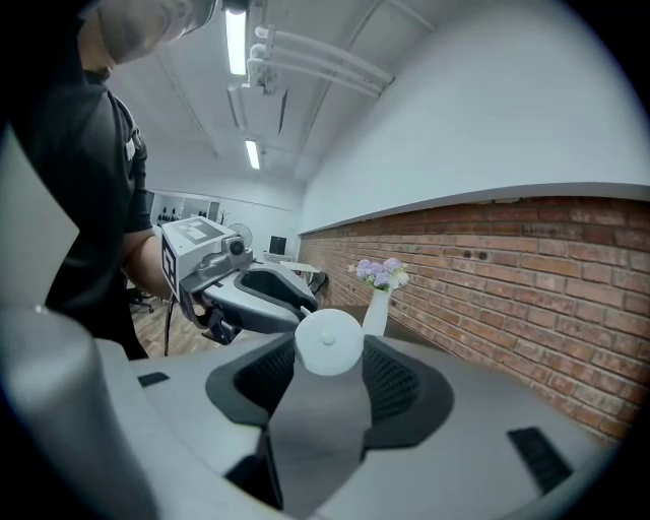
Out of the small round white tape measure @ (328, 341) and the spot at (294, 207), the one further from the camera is the spot at (294, 207).
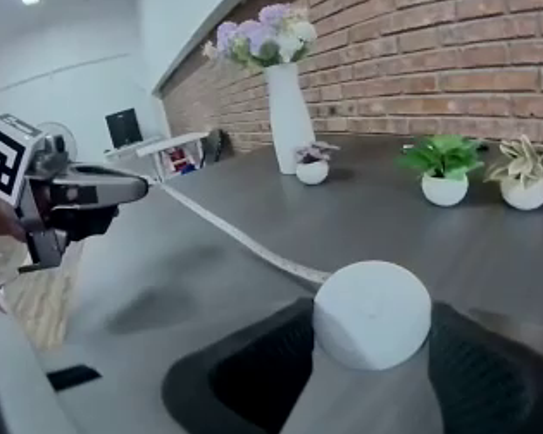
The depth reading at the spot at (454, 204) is 0.3 meters.
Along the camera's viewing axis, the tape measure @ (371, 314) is 0.1 meters out.
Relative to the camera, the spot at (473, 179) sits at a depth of 0.3 meters.
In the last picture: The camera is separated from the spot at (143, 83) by 3.8 meters.
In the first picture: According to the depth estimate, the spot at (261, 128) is 2.3 meters from the camera.
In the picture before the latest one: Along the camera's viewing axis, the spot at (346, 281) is 1.5 meters out.
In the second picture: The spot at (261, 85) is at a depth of 1.2 meters.
